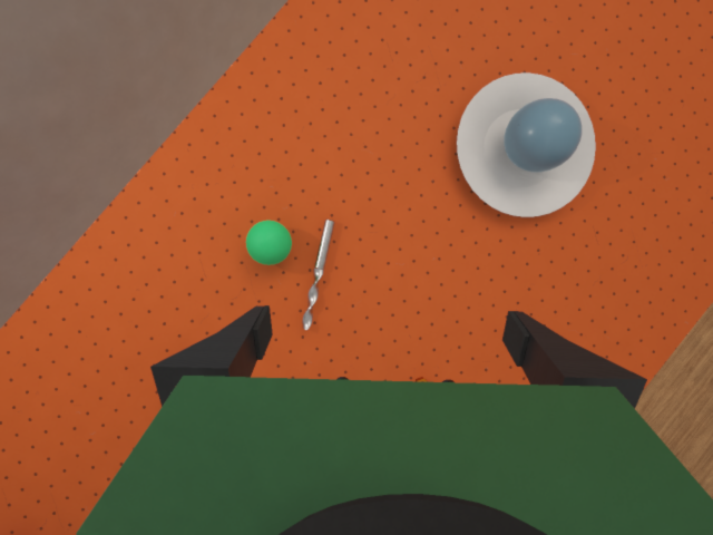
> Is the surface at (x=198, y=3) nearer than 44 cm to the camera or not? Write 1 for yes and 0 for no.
0
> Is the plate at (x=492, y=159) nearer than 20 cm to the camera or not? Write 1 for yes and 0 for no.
0
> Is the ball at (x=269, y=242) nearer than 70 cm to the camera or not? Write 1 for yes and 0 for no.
1
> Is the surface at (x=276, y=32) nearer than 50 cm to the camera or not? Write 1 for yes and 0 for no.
1
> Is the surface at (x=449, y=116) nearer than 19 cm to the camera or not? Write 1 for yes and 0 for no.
0
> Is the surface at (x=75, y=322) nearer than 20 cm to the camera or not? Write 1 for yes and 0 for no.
0
